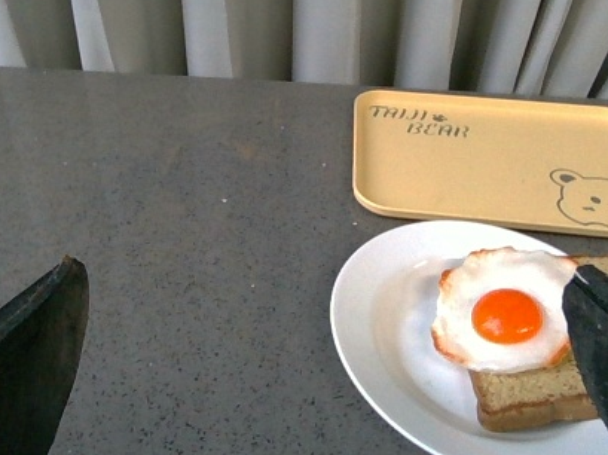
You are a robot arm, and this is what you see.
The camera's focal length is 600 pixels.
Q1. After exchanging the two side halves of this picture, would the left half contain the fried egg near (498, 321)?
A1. Yes

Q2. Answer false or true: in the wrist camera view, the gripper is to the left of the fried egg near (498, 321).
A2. True

